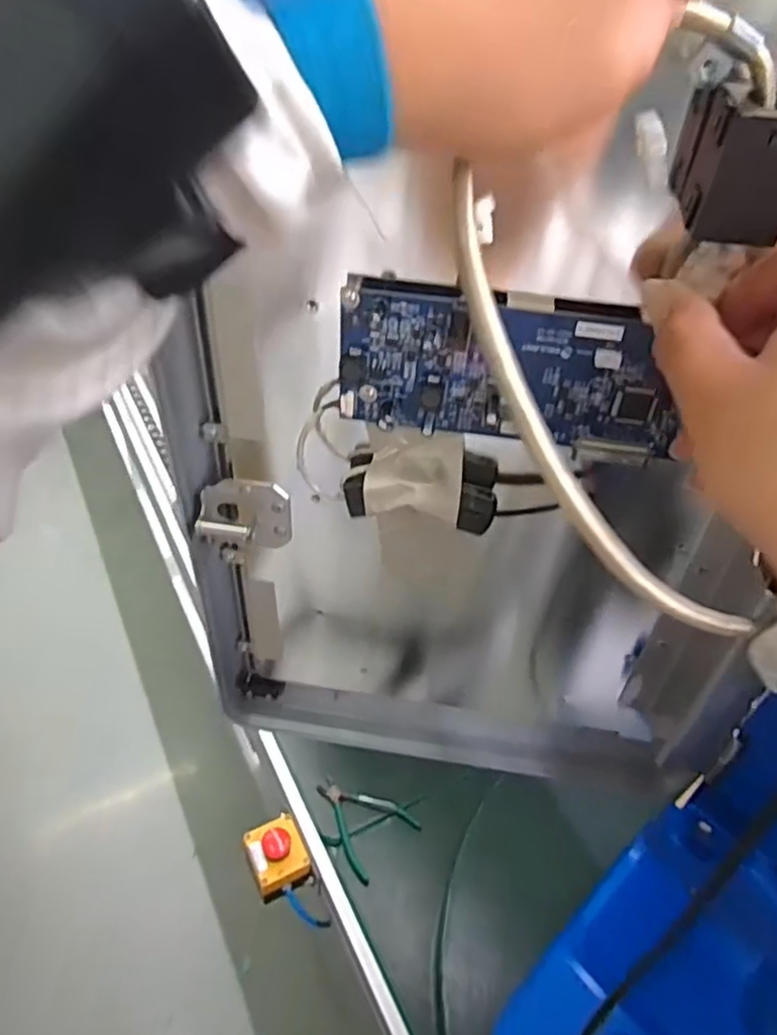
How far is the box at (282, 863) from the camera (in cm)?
95.9
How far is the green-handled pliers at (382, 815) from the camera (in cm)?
96.8
